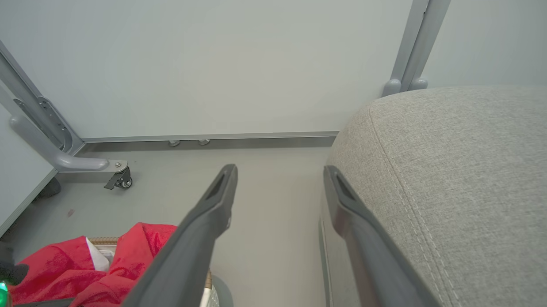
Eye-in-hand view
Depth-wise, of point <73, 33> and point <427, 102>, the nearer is point <427, 102>.
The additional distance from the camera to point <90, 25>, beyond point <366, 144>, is 207 millimeters.
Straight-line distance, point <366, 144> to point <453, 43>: 430 millimeters.
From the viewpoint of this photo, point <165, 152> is 735 millimeters away.
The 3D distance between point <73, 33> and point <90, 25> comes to 54 millimeters.
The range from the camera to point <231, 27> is 460 millimeters.
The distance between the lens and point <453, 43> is 464 millimeters.
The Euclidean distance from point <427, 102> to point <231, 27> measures 404 millimeters.
